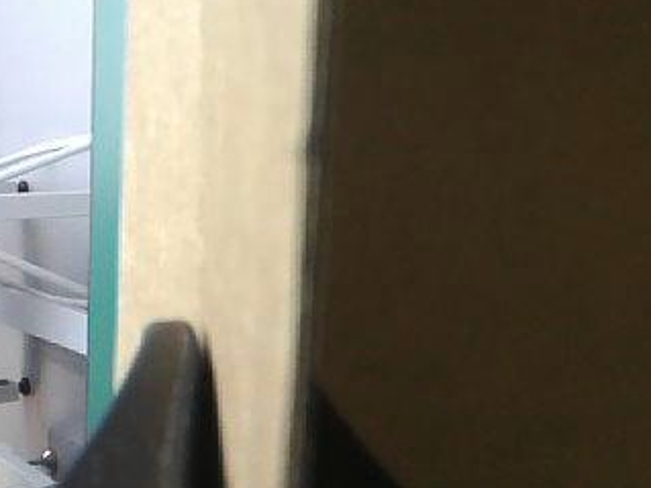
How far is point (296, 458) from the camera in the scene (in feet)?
0.288

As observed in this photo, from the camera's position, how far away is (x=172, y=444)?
0.089 meters

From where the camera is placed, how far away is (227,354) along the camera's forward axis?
0.344 ft

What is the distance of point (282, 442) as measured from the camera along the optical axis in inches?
3.51

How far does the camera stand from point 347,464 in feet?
0.289

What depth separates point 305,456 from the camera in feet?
0.290

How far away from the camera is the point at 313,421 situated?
0.095 metres
